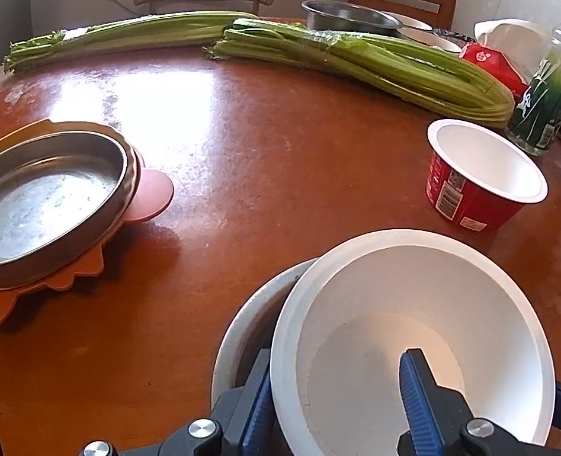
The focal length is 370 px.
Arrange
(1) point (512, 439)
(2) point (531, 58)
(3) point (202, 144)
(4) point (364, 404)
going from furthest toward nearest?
(2) point (531, 58)
(3) point (202, 144)
(4) point (364, 404)
(1) point (512, 439)

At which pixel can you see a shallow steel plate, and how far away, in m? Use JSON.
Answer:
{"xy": [34, 206], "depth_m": 0.204}

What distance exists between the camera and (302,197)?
0.269 meters

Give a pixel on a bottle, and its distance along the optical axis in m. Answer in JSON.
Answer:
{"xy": [555, 88], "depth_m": 0.321}

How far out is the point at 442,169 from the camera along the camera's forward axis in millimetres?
247

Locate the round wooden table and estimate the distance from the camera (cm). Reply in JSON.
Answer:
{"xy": [259, 159], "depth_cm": 29.8}

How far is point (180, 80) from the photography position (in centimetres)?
39.9

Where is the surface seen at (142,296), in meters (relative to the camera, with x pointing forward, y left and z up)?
(0.197, 0.081, -0.037)

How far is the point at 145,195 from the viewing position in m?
0.214

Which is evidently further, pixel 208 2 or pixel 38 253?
pixel 208 2

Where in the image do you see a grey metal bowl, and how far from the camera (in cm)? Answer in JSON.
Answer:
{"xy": [241, 325], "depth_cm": 14.3}

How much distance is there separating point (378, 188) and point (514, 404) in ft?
0.676

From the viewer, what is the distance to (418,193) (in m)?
0.290

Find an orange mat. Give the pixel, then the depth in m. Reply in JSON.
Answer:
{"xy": [152, 195], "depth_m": 0.216}

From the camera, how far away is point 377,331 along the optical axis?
0.497 ft

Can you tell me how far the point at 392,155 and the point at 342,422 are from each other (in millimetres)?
258

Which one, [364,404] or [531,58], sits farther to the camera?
[531,58]

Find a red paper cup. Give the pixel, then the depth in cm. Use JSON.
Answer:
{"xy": [472, 195], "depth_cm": 23.3}

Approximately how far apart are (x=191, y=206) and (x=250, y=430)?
0.192 metres

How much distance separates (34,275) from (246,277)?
123mm

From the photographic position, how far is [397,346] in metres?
0.151

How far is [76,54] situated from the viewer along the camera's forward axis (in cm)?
45.0

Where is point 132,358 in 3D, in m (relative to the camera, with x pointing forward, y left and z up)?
(0.171, 0.079, -0.065)
